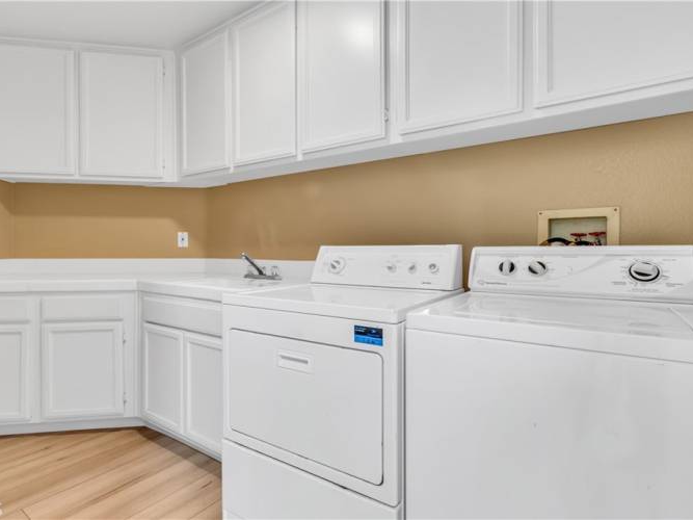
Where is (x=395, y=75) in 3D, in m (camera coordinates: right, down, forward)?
(0.19, -0.73, 1.72)

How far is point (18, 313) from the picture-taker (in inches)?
89.2

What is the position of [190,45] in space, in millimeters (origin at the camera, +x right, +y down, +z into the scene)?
(-924, -1269, 2543)

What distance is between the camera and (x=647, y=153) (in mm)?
1520

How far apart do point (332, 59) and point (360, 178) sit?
57 centimetres

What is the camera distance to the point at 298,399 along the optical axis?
1.37m

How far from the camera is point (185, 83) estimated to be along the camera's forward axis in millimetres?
2590

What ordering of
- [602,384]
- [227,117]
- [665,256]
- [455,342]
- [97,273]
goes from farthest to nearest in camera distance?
[97,273] > [227,117] > [665,256] > [455,342] > [602,384]

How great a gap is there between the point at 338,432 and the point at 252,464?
1.40 ft

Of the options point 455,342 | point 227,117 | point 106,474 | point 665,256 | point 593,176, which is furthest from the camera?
point 227,117

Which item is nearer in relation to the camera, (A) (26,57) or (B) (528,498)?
(B) (528,498)

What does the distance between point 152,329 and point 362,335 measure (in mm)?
1545

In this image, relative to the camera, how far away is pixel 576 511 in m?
0.95

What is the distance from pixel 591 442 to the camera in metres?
0.93

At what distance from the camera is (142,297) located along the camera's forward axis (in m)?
2.39

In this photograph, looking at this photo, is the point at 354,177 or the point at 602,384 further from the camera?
the point at 354,177

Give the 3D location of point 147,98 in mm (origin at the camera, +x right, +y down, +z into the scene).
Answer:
(-1231, -995, 2639)

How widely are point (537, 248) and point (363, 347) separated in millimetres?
739

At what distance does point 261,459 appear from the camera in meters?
1.49

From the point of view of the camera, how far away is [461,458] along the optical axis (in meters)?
1.09

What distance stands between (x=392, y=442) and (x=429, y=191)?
1153mm

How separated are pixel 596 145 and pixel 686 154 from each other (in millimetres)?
259

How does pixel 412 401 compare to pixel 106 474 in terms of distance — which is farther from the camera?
pixel 106 474
